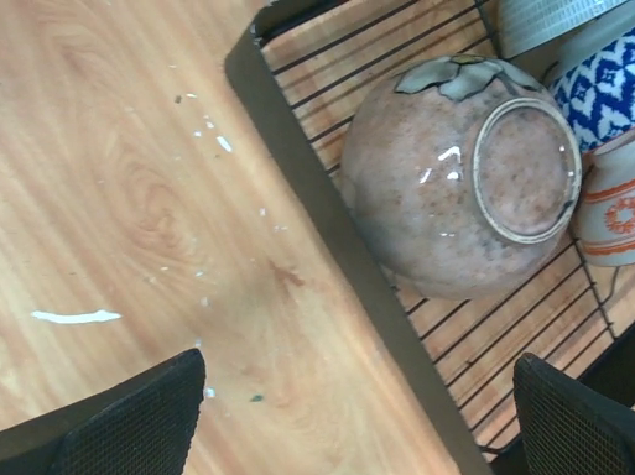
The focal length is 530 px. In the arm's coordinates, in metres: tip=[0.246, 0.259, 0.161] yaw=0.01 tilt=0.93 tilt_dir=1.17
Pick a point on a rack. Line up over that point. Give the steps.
Rack: pixel (319, 48)
Spot straight below the gripper: (236, 322)
Offset right in the picture: about 0.043 m
Offset up in the picture: about 0.144 m
Picture right, in the arm's axes = (cos(yaw), sin(yaw)) = (cos(0.01), sin(0.01)) = (1.000, 0.010)
Picture up, in the arm's axes = (-sin(yaw), cos(yaw)) = (-0.010, 1.000)
Move = offset right * picture right + offset up * picture up = 0.043 * (1.000, 0.010) + 0.144 * (-0.010, 1.000) = (0.042, 0.144) m
Goal = tip + move = (0.246, 0.259) + (0.042, 0.144) = (0.288, 0.403) m
Distance to move = sqrt(0.042^2 + 0.144^2) = 0.150 m
Lined up to begin with (within 0.02 m)? 0.150 >= 0.02, so no
